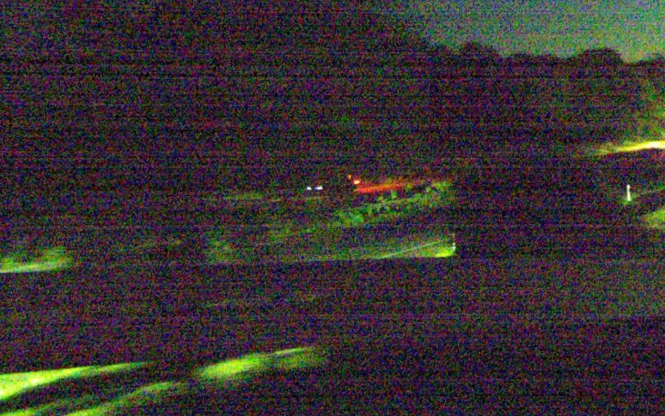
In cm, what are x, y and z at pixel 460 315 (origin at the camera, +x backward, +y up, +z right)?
(-1375, -168, 210)

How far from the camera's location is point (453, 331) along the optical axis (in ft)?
42.3

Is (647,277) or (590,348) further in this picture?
(647,277)

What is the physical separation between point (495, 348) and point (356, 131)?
16.8 m

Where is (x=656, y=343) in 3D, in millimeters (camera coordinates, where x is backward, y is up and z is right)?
(-2495, -407, 997)

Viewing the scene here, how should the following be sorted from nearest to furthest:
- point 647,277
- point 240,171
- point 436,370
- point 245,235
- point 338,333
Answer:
point 436,370 → point 338,333 → point 647,277 → point 245,235 → point 240,171

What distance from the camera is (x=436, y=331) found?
13033mm

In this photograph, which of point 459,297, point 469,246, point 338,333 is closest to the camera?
point 338,333

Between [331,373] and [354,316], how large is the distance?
11.1 metres

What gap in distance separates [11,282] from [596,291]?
25.5 m

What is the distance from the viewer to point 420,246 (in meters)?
40.8

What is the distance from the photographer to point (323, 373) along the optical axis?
222 centimetres

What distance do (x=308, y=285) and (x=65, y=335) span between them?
8860 mm

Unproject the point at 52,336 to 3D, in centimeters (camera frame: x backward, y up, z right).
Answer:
(-2785, -367, -815)

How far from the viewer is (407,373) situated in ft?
7.23

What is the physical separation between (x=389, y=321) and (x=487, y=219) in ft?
33.3

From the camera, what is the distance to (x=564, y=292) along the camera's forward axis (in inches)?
636

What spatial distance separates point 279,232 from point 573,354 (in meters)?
16.8

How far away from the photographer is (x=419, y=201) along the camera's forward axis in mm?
56330

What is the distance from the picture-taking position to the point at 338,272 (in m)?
35.4

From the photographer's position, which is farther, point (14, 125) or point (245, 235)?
point (245, 235)

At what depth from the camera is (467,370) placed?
2.26m

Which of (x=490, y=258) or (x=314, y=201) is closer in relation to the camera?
(x=314, y=201)
